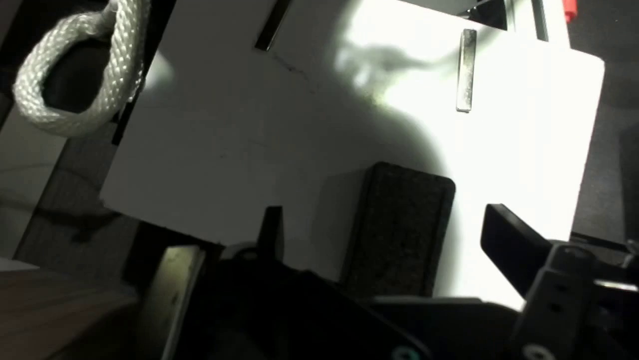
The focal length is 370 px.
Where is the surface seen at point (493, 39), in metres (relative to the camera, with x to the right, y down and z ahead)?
(0.122, -0.098, 0.255)

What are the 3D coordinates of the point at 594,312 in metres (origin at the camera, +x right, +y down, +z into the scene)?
(0.084, 0.040, 0.112)

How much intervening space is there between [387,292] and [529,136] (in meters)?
0.140

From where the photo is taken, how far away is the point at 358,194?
0.237 m

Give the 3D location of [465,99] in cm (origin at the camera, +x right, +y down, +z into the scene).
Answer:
(9.8, -5.4, 24.7)

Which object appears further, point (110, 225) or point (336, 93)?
point (110, 225)

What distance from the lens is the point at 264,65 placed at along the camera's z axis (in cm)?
25.1

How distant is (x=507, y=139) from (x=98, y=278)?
4.048ft

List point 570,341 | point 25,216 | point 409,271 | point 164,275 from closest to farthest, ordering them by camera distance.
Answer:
point 570,341
point 164,275
point 409,271
point 25,216

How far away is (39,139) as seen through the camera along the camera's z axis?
1.165m

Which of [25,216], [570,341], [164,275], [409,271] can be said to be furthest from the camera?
[25,216]

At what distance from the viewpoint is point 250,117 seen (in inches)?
9.65

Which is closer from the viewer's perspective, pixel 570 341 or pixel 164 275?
pixel 570 341

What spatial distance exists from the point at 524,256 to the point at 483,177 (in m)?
0.117

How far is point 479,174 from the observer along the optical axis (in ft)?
0.783

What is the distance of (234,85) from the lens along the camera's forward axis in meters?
0.249

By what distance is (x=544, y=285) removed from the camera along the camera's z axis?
0.304 ft

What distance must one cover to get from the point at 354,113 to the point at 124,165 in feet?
0.510

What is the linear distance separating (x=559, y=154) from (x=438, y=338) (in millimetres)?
212

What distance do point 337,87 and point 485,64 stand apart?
0.104 metres

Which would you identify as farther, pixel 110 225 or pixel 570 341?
pixel 110 225

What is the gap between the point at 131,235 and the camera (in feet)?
3.805

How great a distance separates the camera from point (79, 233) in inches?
45.37
